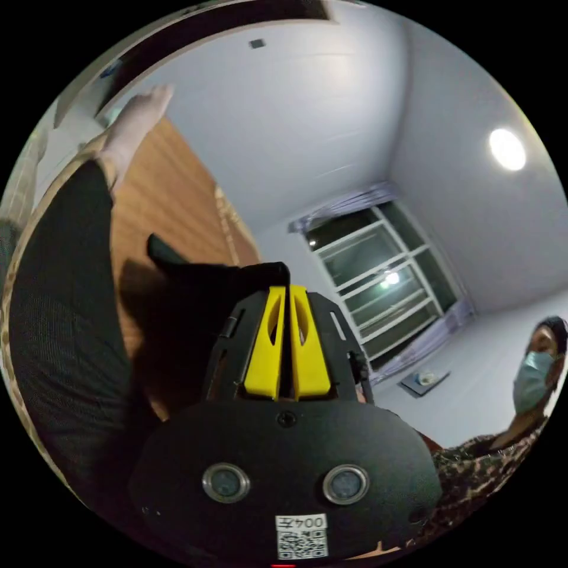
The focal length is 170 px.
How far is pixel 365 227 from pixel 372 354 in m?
2.146

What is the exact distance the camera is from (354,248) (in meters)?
2.729

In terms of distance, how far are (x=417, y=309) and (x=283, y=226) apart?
2.722 m

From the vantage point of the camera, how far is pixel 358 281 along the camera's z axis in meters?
2.604

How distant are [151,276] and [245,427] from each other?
511 millimetres

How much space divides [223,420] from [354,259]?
9.695 feet

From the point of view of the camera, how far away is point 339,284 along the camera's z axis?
267.5 cm

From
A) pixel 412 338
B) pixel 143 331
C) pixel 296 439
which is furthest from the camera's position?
pixel 412 338

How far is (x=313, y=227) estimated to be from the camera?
9.350 feet

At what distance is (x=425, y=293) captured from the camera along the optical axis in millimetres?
2257

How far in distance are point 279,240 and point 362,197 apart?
1.696 metres

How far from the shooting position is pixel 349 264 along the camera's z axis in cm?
270.5

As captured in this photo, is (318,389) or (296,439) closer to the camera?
(296,439)

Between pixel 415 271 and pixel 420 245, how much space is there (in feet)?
1.706

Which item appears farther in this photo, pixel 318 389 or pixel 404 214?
pixel 404 214

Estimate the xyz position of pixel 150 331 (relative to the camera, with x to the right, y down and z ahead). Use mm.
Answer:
(-335, 103, 320)

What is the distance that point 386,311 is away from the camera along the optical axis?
2.400 meters

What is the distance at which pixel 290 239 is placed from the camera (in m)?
2.813

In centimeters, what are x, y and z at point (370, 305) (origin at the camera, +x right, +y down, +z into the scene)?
(132.6, 25.9, 248.2)

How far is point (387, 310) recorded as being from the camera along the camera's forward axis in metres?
2.394

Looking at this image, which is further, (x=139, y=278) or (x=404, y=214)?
(x=404, y=214)

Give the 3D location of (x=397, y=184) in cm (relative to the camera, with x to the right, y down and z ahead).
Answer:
(206.3, -195.9, 233.5)

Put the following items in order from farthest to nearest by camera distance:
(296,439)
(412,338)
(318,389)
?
(412,338)
(318,389)
(296,439)
